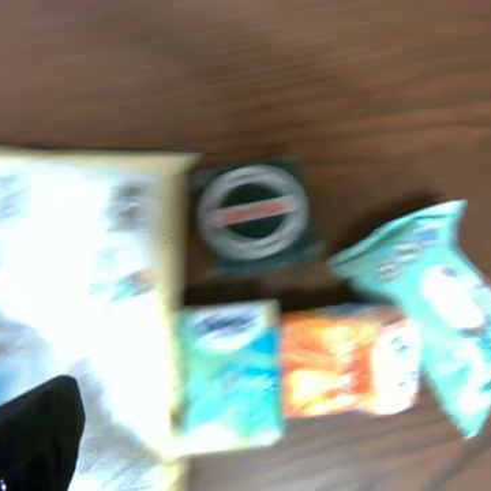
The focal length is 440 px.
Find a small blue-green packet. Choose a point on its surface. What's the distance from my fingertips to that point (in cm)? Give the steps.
Where the fingertips would meet: pixel (292, 402), depth ≈ 9.5 cm
Small blue-green packet: pixel (228, 375), depth ≈ 22.9 cm
Forward = object depth - fingertip depth = 22.9 - 9.5 = 13.4 cm
Right of the fingertips ≈ -3.4 cm
Down from the fingertips ≈ 3.3 cm
Straight-line distance = √(forward² + right² + down²) = √(13.4² + (-3.4)² + 3.3²) = 14.2 cm
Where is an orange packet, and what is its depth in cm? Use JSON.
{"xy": [348, 360], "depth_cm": 23.2}
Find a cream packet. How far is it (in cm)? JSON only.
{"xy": [49, 300], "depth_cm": 22.0}
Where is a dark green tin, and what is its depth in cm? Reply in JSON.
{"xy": [255, 220], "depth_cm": 25.4}
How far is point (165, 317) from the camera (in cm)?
23.6
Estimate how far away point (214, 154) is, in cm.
28.7
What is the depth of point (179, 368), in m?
0.232
